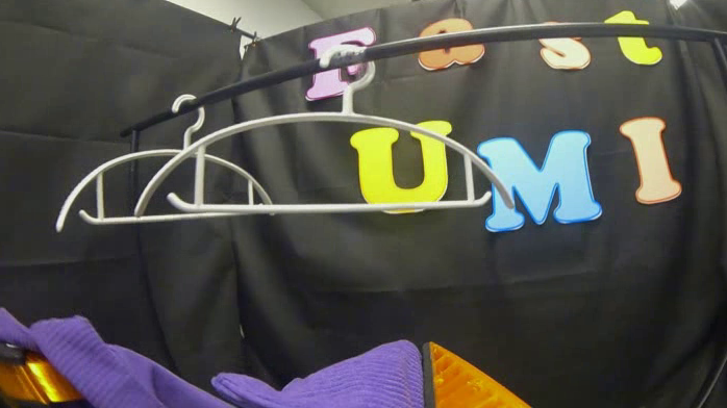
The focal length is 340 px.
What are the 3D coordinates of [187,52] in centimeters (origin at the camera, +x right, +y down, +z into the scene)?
(-89.6, -80.9, 132.1)

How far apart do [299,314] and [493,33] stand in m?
1.230

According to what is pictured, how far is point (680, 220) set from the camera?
27.24 inches

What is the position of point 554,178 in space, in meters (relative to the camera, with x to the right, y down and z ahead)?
(0.555, -0.082, 0.859)

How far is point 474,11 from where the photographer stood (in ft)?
3.135

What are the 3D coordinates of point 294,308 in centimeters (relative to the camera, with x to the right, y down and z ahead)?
(-28.0, 46.0, 123.2)

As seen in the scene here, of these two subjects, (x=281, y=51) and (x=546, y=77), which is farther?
(x=281, y=51)

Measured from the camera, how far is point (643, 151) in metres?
0.740

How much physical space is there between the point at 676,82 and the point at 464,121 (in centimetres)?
79.4

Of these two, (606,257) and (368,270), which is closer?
(606,257)

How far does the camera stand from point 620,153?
2.549 ft

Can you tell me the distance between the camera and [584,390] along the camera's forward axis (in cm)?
82.4

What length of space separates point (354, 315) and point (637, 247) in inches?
38.88

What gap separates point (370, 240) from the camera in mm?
1111

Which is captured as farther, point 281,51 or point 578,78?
point 281,51

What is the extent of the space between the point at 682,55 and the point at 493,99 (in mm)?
774

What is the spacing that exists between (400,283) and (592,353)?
2.382 ft

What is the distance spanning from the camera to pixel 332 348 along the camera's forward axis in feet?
3.852

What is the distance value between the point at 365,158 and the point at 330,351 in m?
0.833

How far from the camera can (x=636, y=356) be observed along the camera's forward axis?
755 millimetres

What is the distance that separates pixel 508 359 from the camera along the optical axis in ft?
3.013
